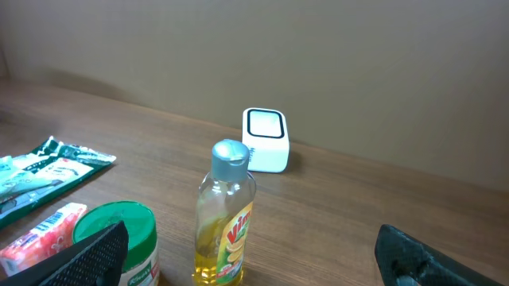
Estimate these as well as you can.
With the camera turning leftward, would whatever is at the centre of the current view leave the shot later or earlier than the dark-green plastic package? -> earlier
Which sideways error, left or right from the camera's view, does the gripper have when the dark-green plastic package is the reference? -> right
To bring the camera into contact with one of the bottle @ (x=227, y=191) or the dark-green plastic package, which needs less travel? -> the bottle
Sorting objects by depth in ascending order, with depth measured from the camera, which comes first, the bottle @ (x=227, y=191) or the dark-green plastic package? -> the bottle
